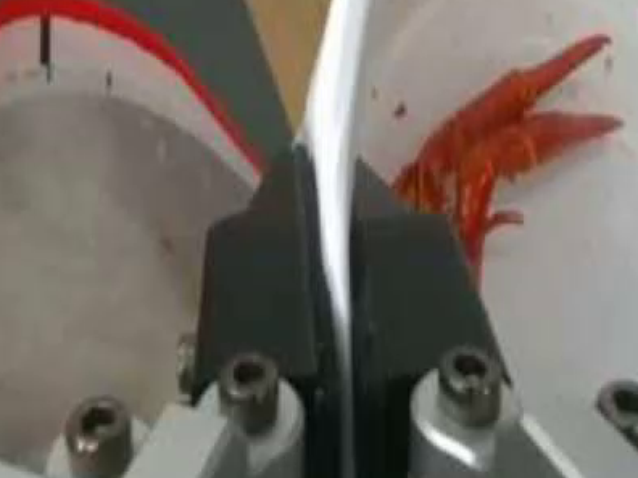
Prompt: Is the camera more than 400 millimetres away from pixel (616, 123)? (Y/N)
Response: N

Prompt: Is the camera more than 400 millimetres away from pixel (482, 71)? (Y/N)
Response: N

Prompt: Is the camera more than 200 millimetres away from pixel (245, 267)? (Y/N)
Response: N

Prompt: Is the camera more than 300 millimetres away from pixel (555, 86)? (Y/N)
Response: N

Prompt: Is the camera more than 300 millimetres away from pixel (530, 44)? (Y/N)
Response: N

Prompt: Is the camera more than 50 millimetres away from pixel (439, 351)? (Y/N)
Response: Y

